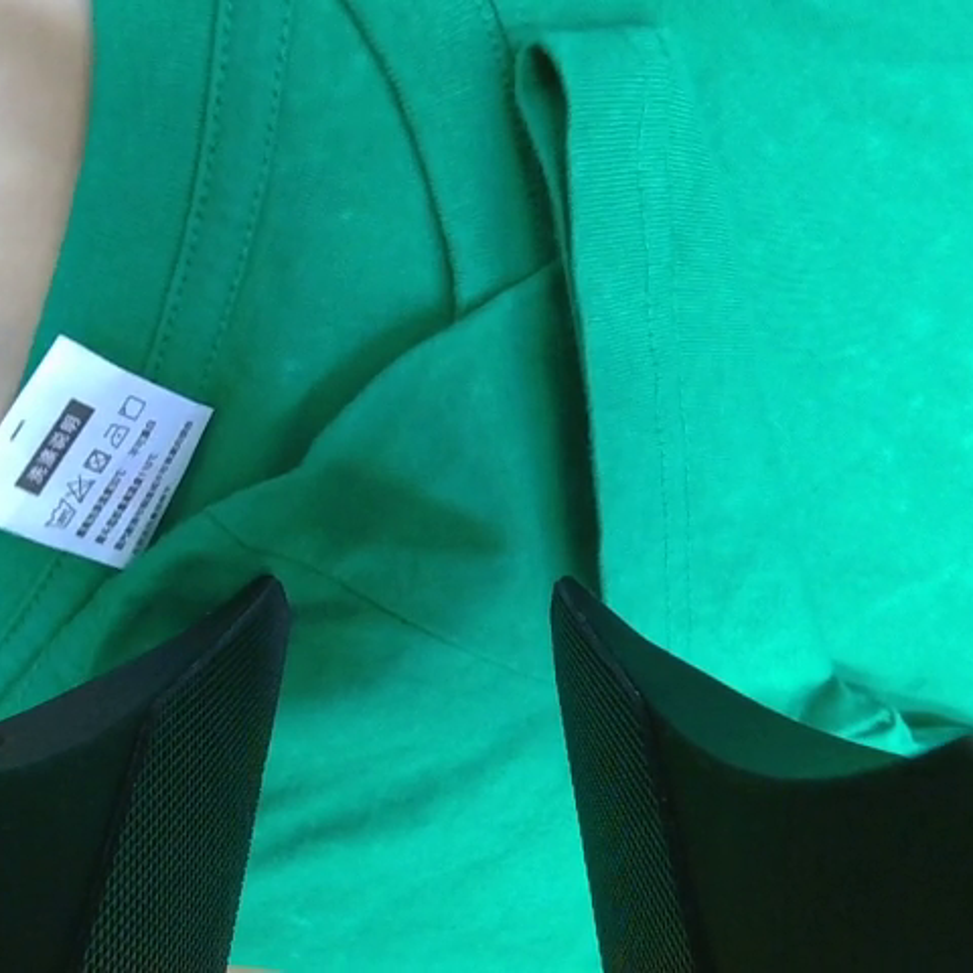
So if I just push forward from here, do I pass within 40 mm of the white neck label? no
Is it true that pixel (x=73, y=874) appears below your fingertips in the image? yes
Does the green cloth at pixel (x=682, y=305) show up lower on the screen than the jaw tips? no
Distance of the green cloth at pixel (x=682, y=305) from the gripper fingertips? 75 mm
